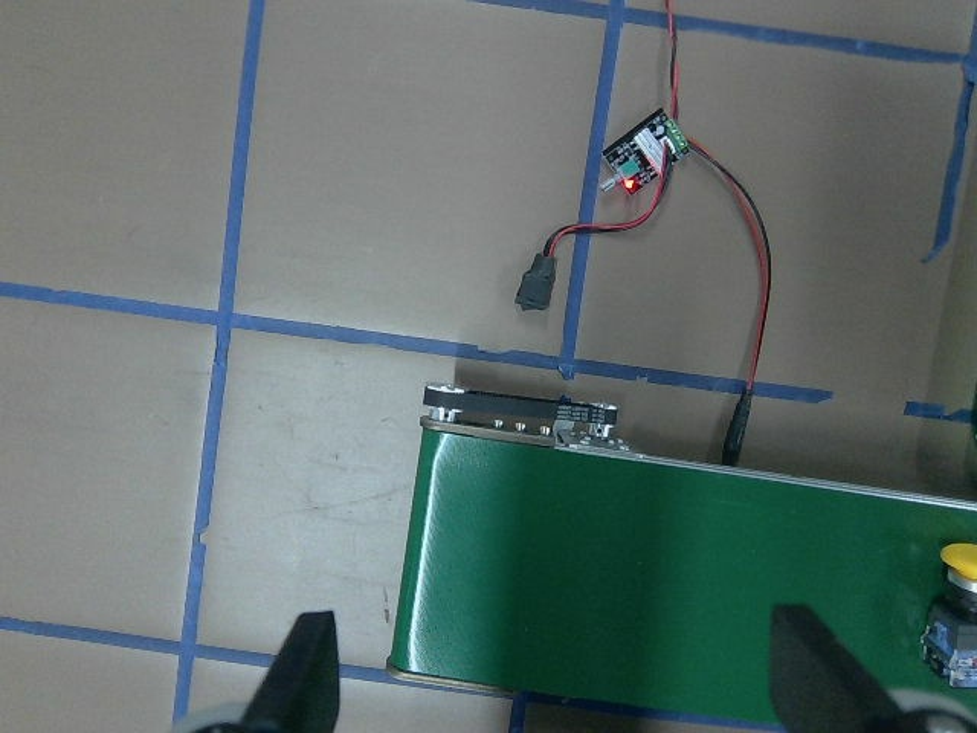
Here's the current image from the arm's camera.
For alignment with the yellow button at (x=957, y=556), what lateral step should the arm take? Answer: Right 10.3 inches.
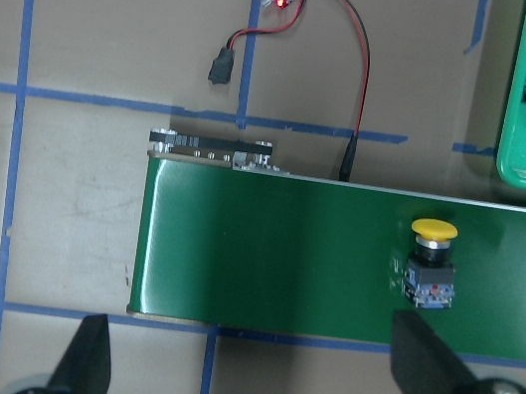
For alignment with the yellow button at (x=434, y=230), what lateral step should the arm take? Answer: Right 7.6 inches.
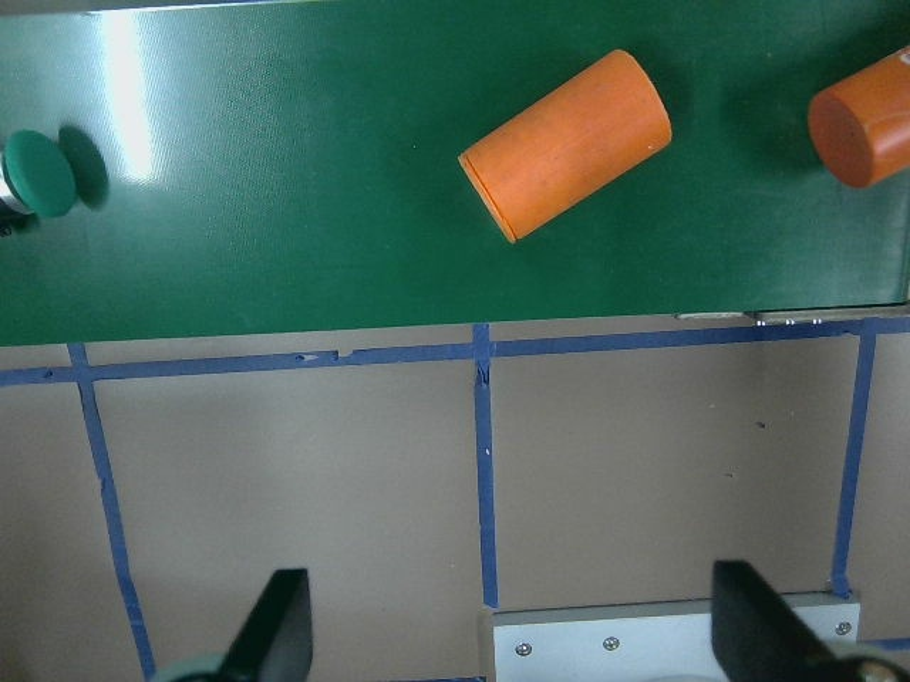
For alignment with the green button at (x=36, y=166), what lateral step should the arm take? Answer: Left 7.7 inches.
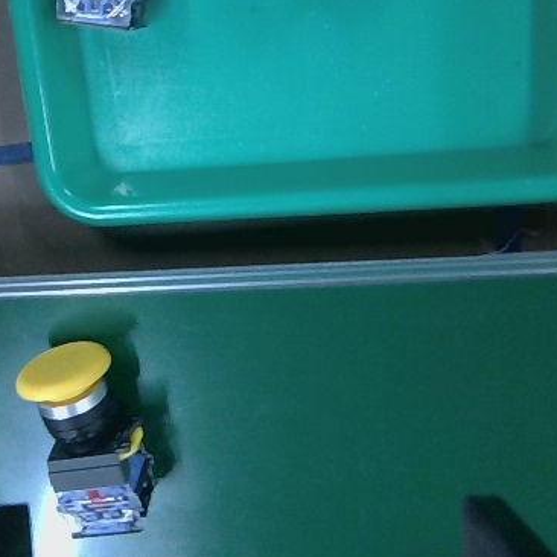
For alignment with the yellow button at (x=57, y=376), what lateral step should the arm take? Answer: Left 2.4 inches.
